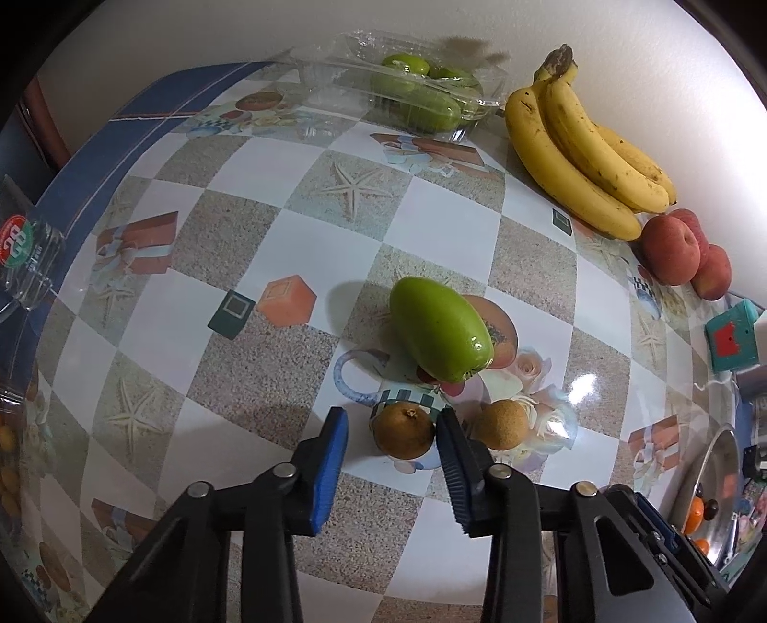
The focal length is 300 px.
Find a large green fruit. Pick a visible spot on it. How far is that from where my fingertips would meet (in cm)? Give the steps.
Where the fingertips would meet: at (388, 414), depth ~ 13.1 cm
Large green fruit: at (441, 328), depth ~ 12.2 cm
Forward = object depth - fingertip depth = 12.2 - 13.1 = -0.9 cm
Right of the fingertips ~ 2.2 cm
Down from the fingertips ~ -3.8 cm
Distance = sqrt(forward**2 + right**2 + down**2) = sqrt((-0.9)**2 + 2.2**2 + (-3.8)**2) = 4.5 cm
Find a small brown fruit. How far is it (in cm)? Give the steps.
Position in the image: (404, 430)
Edge pixels: (377, 444), (429, 418)
Size in the image = sqrt((429 - 377)**2 + (444 - 418)**2) = 58 px
Real size ~ 2.5 cm
Distance from the camera = focal length * real size / size in the image = 300 * 2.5 / 58 = 12.9 cm
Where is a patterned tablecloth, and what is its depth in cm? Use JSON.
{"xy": [446, 211], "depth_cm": 17.7}
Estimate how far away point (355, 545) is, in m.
0.118
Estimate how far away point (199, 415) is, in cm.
12.5
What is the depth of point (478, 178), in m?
0.194
